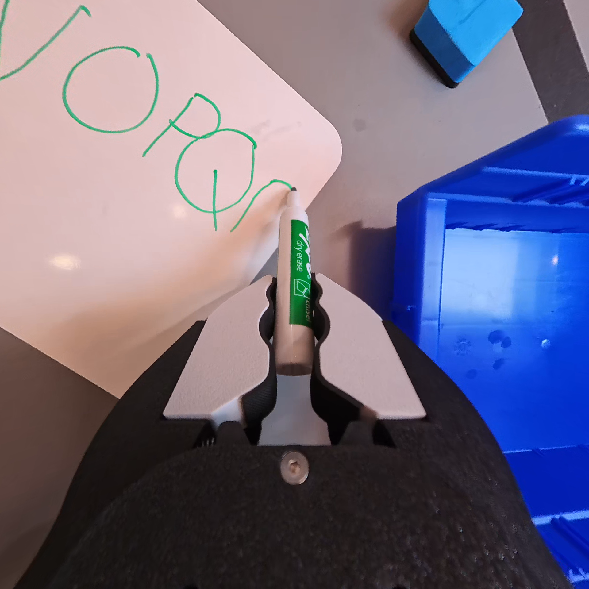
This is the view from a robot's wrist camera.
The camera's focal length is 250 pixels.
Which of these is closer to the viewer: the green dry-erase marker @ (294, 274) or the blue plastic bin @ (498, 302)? The green dry-erase marker
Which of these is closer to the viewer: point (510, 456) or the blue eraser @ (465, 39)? The blue eraser @ (465, 39)
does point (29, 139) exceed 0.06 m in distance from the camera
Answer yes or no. Yes
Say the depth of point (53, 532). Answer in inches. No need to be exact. 2 in
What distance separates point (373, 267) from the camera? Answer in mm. 181 mm
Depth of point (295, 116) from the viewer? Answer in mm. 164 mm
